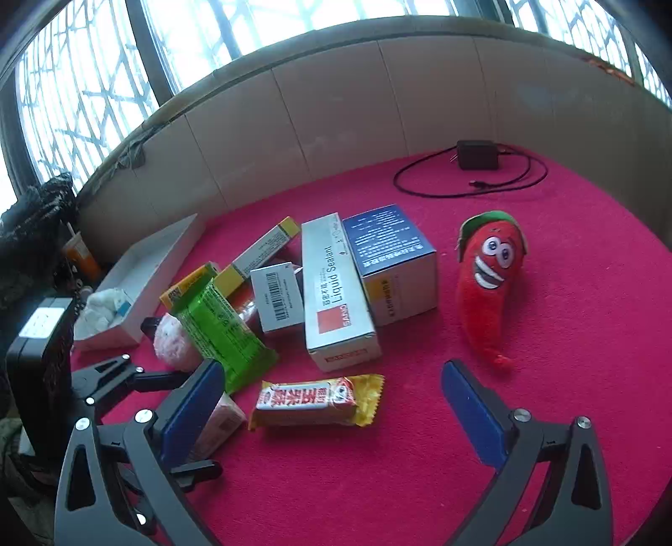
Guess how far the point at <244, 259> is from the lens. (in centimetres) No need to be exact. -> 24cm.
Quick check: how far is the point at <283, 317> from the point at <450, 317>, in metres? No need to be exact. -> 0.12m.
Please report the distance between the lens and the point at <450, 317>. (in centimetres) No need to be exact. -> 17cm.
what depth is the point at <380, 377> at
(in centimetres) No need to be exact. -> 15cm.
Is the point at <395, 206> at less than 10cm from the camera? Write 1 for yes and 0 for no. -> 0
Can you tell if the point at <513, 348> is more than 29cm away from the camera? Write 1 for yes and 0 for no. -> 0
